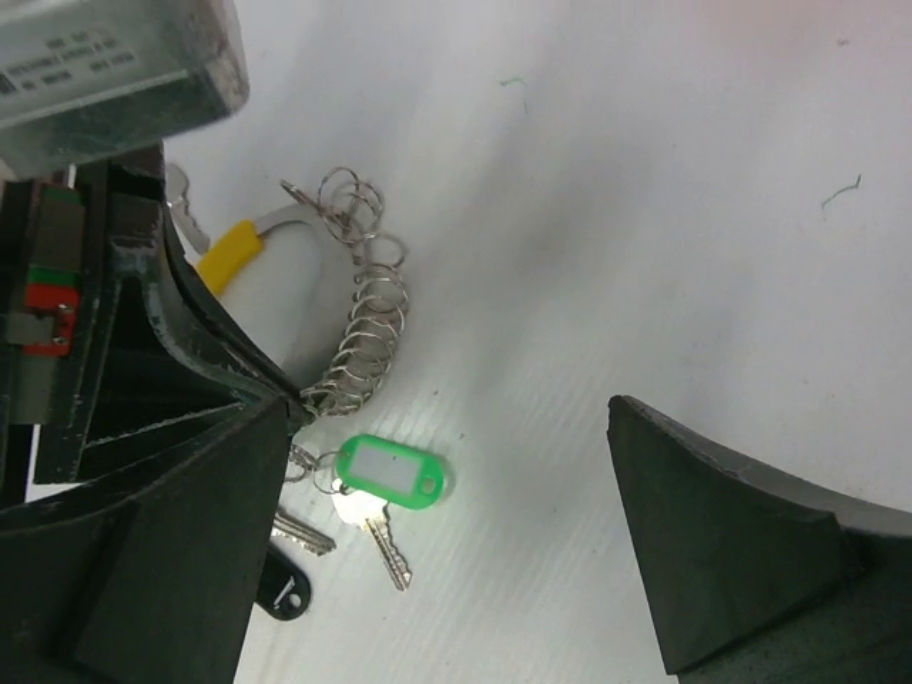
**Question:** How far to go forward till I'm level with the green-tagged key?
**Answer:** 2.1 centimetres

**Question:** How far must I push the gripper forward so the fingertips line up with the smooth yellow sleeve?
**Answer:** 11.4 centimetres

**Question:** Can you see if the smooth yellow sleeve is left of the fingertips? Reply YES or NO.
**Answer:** YES

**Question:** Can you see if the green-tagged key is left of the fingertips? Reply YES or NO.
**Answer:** YES

